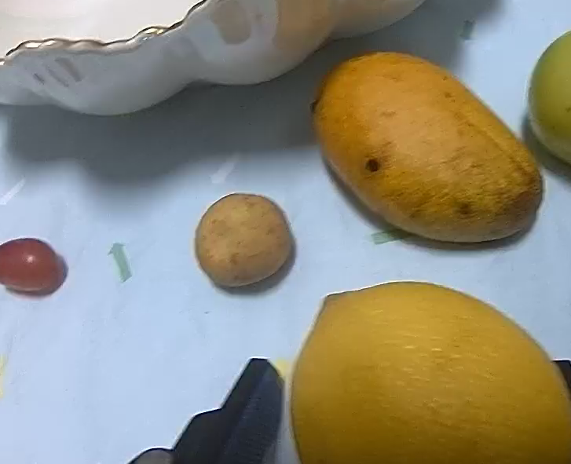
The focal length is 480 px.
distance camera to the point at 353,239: 14.3 cm.
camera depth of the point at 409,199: 12.3 cm.
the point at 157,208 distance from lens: 16.2 cm.
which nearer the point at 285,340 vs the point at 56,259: The point at 285,340.
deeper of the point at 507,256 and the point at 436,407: The point at 507,256.
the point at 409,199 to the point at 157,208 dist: 8.6 cm.
